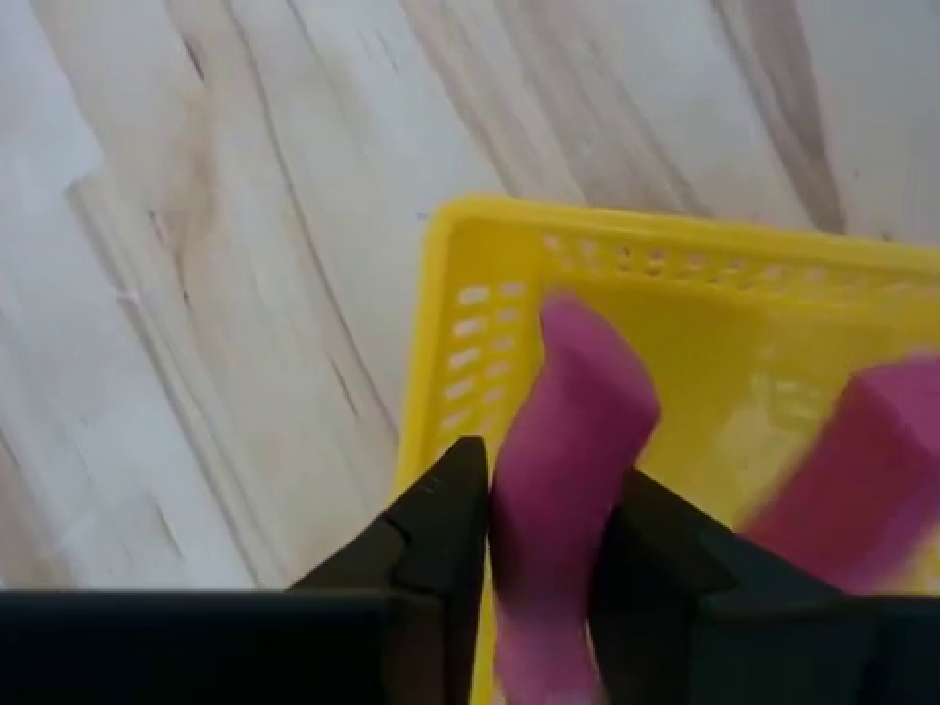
How far do you have to raise or lower the gripper, in its own frame, to point straight at the yellow perforated plastic basket at (506, 333) in meters? up: 0.004
Give the along-axis distance from the fingertip plane to the yellow perforated plastic basket at (506, 333). Measure in meters. Number only. 0.057
